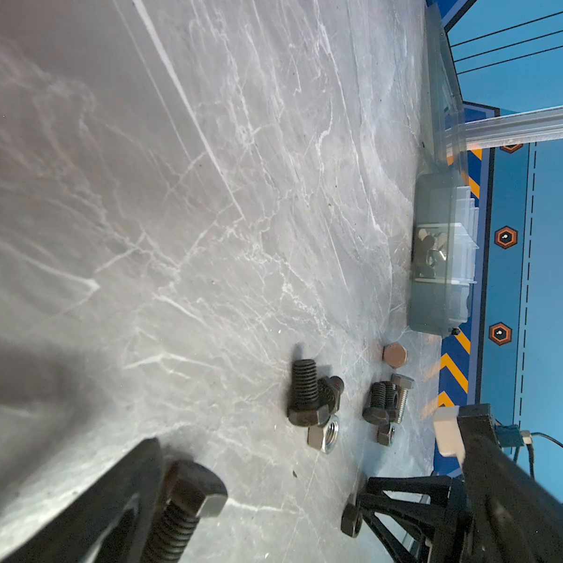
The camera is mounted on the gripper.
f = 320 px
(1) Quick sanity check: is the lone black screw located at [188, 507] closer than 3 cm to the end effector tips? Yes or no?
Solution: No
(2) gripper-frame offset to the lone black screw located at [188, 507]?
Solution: Left: 4.4 cm, down: 3.2 cm, forward: 0.5 cm
